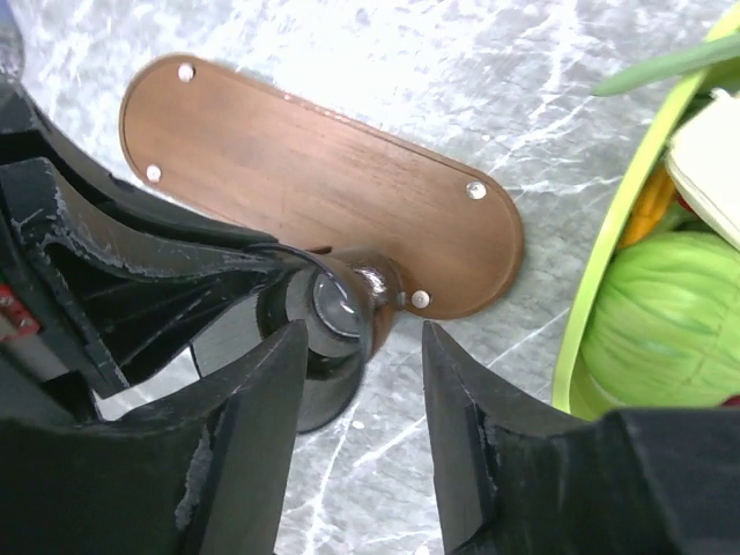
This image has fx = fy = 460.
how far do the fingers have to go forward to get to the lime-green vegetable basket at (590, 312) I'd say 0.056 meters.
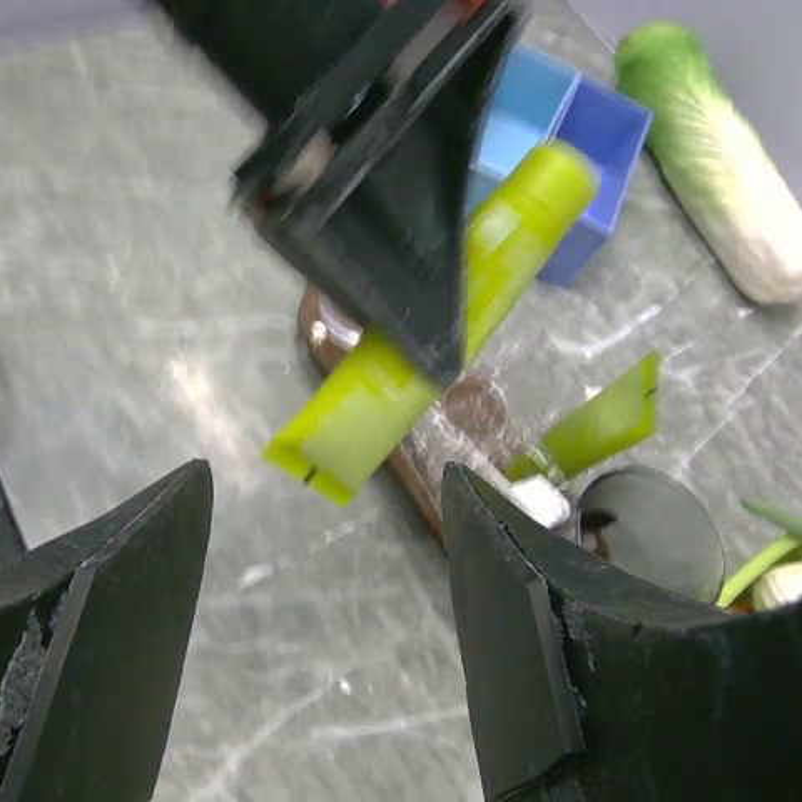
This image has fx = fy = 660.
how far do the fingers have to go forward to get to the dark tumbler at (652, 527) I'd say 0.095 meters.
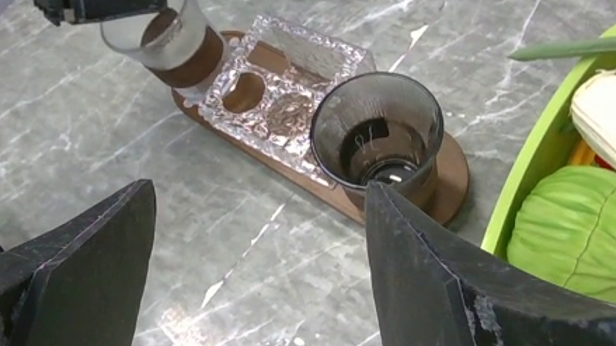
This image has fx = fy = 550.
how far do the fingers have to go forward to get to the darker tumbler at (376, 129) I'd say 0.170 meters.
